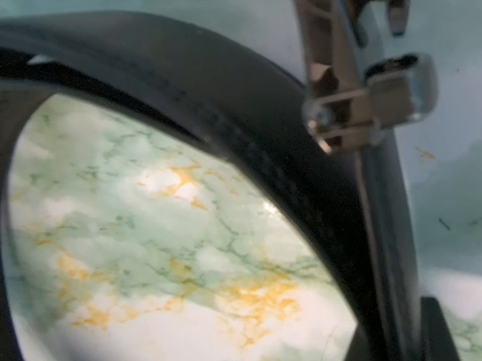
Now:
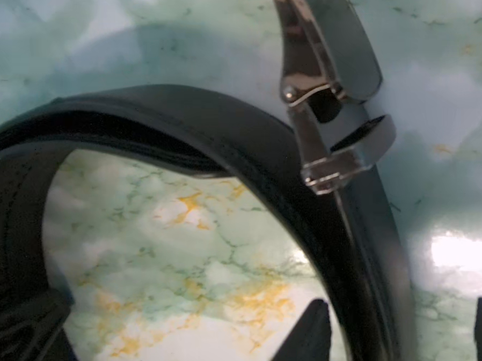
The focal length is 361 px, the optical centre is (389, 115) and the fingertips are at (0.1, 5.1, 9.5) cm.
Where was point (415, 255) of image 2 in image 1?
[457, 279]
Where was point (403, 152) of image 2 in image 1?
[466, 163]
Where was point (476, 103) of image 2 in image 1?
out of view
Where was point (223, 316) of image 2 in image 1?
[213, 306]
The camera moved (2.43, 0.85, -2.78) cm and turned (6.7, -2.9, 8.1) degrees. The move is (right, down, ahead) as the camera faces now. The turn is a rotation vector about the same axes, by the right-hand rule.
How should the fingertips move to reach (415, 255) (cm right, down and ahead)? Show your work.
Match in image 1: (457, 279)
Lens distortion: small
Corrected for the turn = (457, 279) rotated by (-6.7, 2.9, -8.1) degrees = (508, 322)
Parallax in x = 508 - 415 = 93 px
Pixels from centre = 508 - 389 = 119 px
Depth = (focal length * move right - pixels from centre * move ahead) / parallax = (361 * 2.43 - 119 * (-2.78)) / 93 = (877.23 - (-330.82)) / 93 = 1208.05 / 93 = 13.0 cm
Right of the camera ~ 1.0 cm
Down from the camera ~ 4.7 cm
Offset = (right, down, depth) - fingertips = (1.0, 4.7, 13.0) - (0.1, 5.1, 9.5) = (0.9, -0.4, 3.5) cm
Would closing now pinch that exact spot? no
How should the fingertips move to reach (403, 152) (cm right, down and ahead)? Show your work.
Match in image 1: (466, 163)
Lens distortion: small
Corrected for the turn = (466, 163) rotated by (-6.7, 2.9, -8.1) degrees = (496, 194)
Parallax in x = 496 - 403 = 93 px
Pixels from centre = 496 - 389 = 107 px
Depth = (focal length * move right - pixels from centre * move ahead) / parallax = (361 * 2.43 - 107 * (-2.78)) / 93 = (877.23 - (-297.46)) / 93 = 1174.69 / 93 = 12.6 cm
Right of the camera = (x - centre x) * depth / focal length = (403 - 389) * 12.6 / 361 = 0.5 cm
Down from the camera = (y - centre y) * depth / focal length = (152 - 115) * 12.6 / 361 = 1.3 cm
Offset = (right, down, depth) - fingertips = (0.5, 1.3, 12.6) - (0.1, 5.1, 9.5) = (0.4, -3.8, 3.1) cm
Would closing now pinch that exact spot? no
